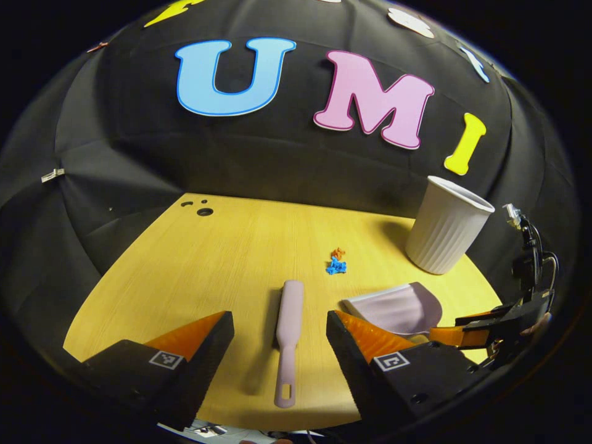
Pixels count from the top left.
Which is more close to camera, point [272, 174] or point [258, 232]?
Looks like point [258, 232].
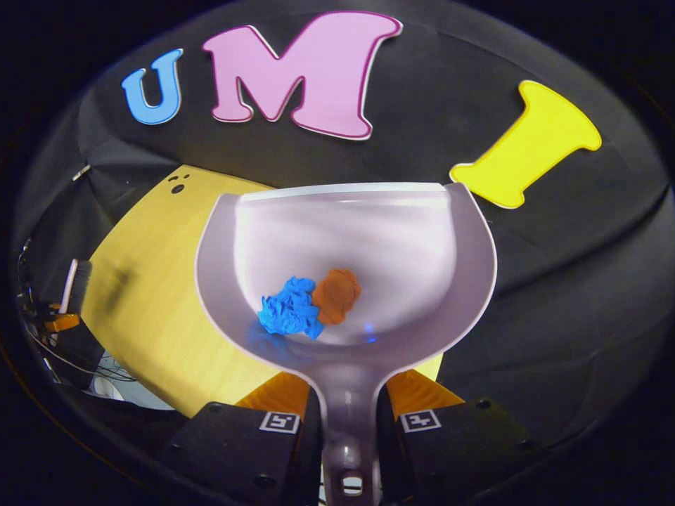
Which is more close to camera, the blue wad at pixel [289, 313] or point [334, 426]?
Looks like point [334, 426].
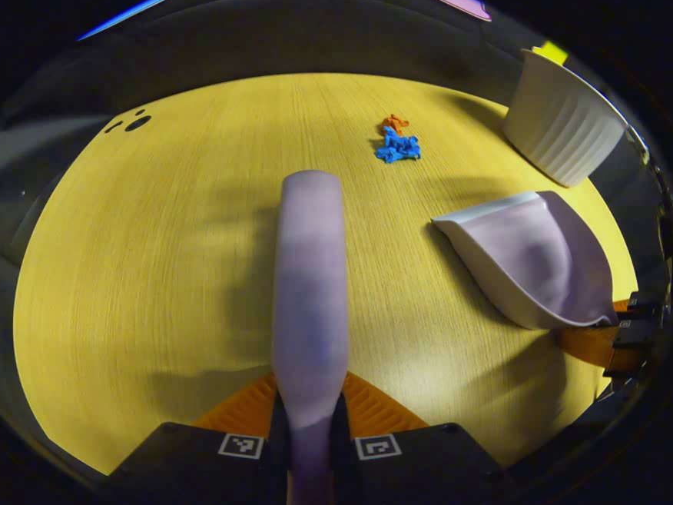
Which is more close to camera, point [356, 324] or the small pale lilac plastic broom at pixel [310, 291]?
Looks like the small pale lilac plastic broom at pixel [310, 291].
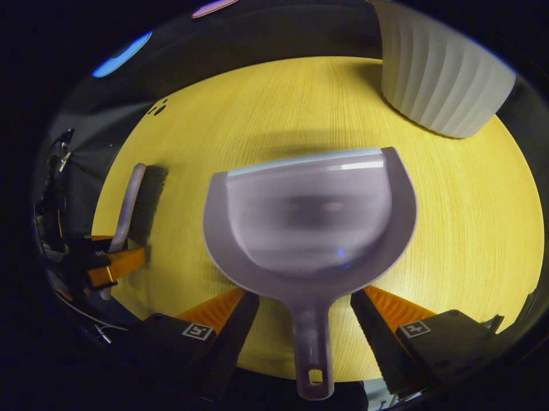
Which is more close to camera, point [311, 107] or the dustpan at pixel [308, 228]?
Looks like the dustpan at pixel [308, 228].
